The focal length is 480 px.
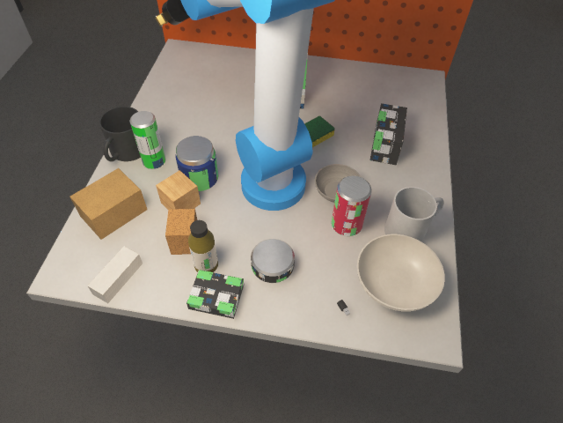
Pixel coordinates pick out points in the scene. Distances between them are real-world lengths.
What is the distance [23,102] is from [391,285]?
7.446 feet

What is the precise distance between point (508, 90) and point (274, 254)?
2.188 metres

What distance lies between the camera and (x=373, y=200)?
1.050 m

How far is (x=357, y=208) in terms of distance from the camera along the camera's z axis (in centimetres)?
91.1

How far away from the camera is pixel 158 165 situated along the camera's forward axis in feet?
3.561

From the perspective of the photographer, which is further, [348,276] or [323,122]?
[323,122]

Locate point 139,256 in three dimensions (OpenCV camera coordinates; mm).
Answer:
(-275, 88, 919)

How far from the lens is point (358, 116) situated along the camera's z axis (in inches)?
47.91

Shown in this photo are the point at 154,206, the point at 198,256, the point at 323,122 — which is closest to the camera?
the point at 198,256

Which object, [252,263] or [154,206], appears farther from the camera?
[154,206]

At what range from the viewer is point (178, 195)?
0.970 m

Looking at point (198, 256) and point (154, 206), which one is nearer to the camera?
point (198, 256)

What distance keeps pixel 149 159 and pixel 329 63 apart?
1.970 feet

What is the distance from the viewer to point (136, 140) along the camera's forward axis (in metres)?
1.027

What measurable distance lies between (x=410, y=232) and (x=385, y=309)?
15.9 cm

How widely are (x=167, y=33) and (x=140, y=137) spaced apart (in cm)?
53.4

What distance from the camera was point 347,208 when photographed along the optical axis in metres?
0.914

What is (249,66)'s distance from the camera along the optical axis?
133.8 cm

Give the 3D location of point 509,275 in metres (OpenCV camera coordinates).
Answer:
(0.896, 0.250, 1.864)

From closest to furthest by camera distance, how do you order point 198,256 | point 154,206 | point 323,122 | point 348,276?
1. point 198,256
2. point 348,276
3. point 154,206
4. point 323,122

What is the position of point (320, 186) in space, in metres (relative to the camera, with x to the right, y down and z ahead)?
(0.087, -0.056, 1.056)

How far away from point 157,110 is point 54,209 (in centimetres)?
106.0

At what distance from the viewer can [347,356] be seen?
5.426ft
